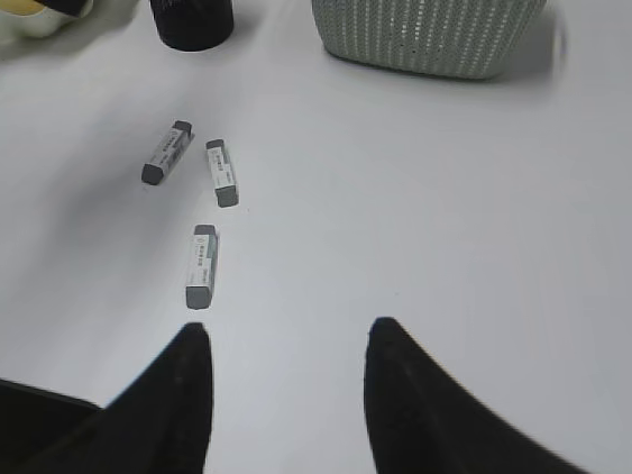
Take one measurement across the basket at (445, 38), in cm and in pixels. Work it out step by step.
Actual span ≈ 16.2 cm
Edges: (322, 39), (520, 39)
Apparent span = 520 - 322 = 198 px
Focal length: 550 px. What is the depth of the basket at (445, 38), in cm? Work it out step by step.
Distance from the camera = focal length * actual span / apparent span = 550 * 16.2 / 198 = 45.0 cm
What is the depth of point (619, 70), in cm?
47.4
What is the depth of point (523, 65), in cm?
48.4
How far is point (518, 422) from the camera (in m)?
0.32
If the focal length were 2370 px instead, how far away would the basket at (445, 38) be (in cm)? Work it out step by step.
Distance from the camera = focal length * actual span / apparent span = 2370 * 16.2 / 198 = 193.9 cm
